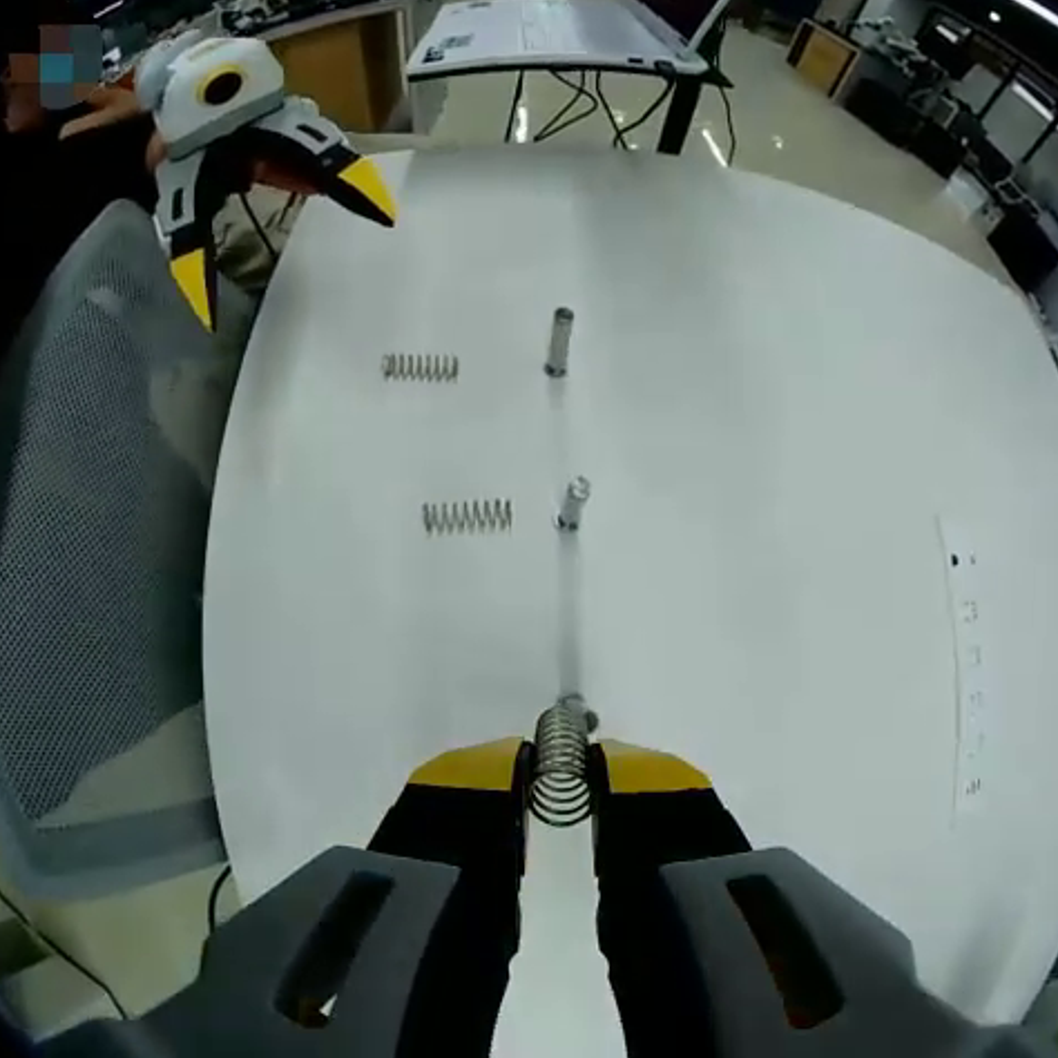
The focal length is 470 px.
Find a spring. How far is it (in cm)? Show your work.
Position in the image: (476, 516)
Edges: (422, 520), (512, 514)
Span in the image = √((512 − 422)² + (520 − 514)²) = 90 px
Real span ≈ 5.4 cm
Depth = focal length × real span ÷ span in the image = 470 × 5.4 ÷ 90 = 28.2 cm
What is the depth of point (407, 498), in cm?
27.8
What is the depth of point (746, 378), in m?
0.323
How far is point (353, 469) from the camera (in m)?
0.279
